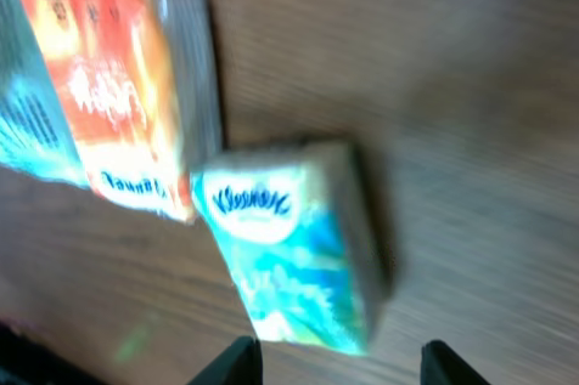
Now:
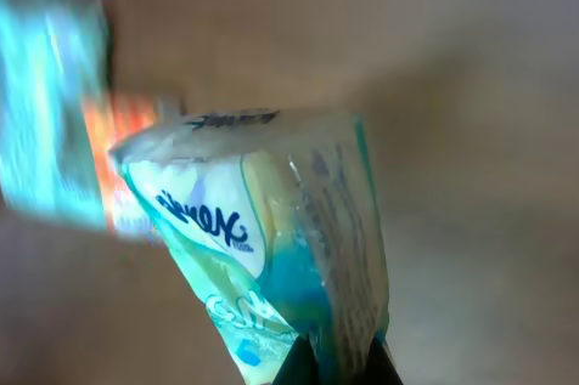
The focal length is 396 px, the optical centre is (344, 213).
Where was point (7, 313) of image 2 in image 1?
[7, 258]
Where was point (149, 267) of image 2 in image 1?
[165, 242]
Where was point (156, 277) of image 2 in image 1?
[176, 255]
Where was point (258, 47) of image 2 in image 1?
out of view
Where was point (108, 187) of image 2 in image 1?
[83, 139]
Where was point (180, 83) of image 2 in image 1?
out of view
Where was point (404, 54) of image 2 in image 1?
out of view
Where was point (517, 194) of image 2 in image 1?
out of view
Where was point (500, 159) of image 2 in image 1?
out of view
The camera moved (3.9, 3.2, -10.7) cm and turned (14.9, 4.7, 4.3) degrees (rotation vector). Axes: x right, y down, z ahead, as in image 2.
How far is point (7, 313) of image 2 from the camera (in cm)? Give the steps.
Match in image 1: (7, 258)
Lens distortion: small
Without the rotation = (7, 258) rotated by (-14.9, -4.7, -4.3) degrees = (-75, 409)
Shift in y = 409 - 313 = 96 px
Pixels from centre = 409 - 213 = 196 px
Depth = (focal length × move down - pixels from centre × move ahead) / shift = (396 × 3.2 - 196 × (-10.7)) / 96 = (1267.2 - (-2097.2)) / 96 = 3364.4 / 96 = 35.0 cm
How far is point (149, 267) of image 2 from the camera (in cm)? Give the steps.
Match in image 1: (165, 242)
Lens distortion: small
Without the rotation = (165, 242) rotated by (-14.9, -4.7, -4.3) degrees = (119, 370)
Shift in y = 370 - 267 = 103 px
Pixels from centre = 370 - 213 = 157 px
Depth = (focal length × move down - pixels from centre × move ahead) / shift = (396 × 3.2 - 157 × (-10.7)) / 103 = (1267.2 - (-1679.9)) / 103 = 2947.1 / 103 = 28.6 cm
